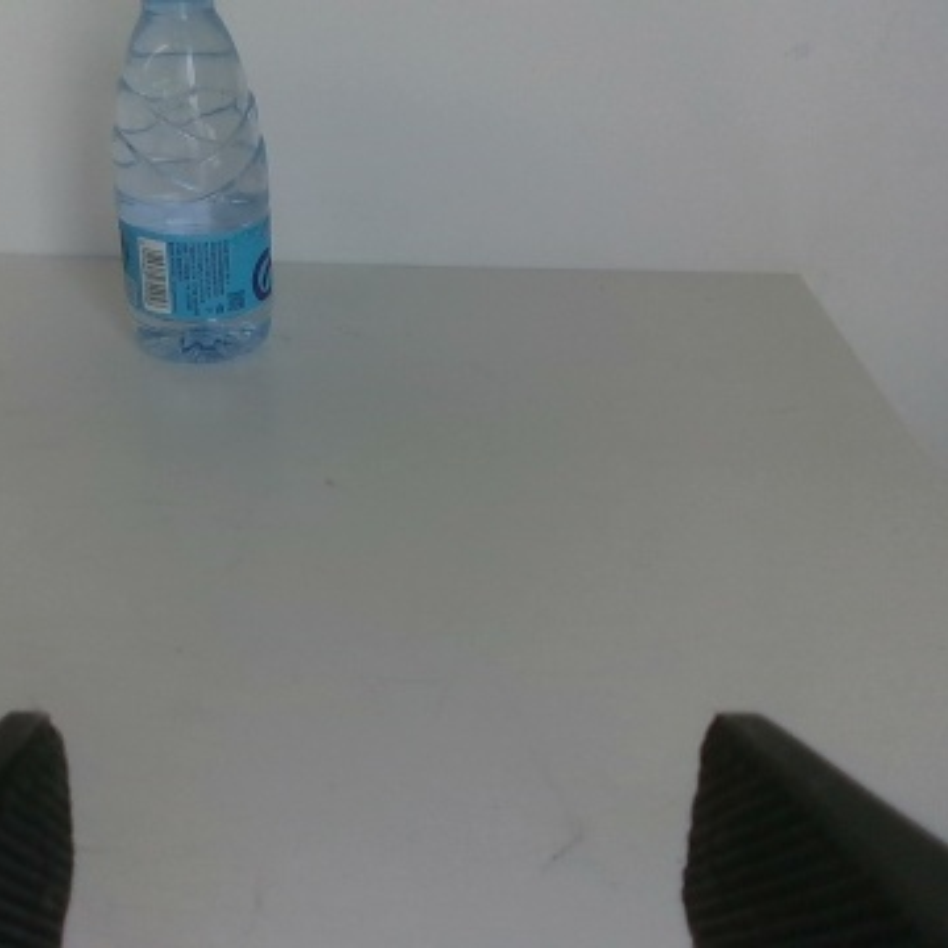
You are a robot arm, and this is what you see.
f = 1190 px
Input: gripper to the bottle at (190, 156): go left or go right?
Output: left
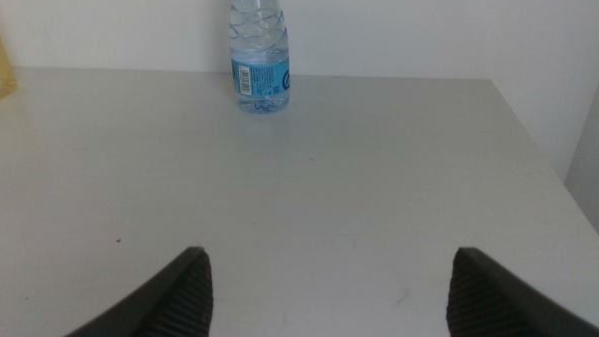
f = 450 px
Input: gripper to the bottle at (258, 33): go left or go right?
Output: left
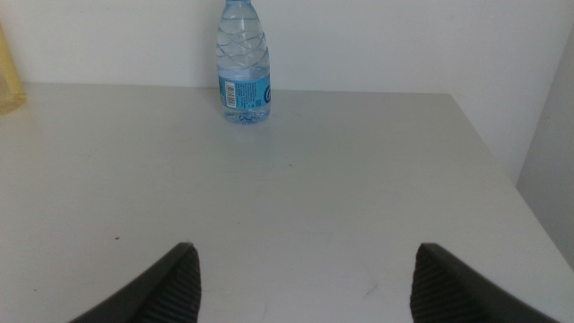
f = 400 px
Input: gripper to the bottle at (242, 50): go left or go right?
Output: left
